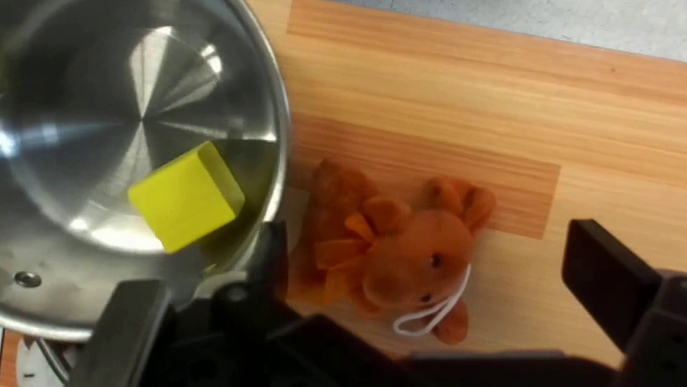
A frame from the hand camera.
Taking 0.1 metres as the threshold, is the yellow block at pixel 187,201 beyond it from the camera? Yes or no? yes
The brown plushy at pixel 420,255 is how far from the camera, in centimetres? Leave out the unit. 19.8
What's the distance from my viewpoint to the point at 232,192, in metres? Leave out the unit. 0.207
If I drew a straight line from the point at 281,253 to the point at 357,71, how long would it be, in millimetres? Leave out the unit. 108
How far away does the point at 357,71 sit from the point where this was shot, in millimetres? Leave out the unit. 218
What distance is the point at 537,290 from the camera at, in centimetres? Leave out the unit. 22.0
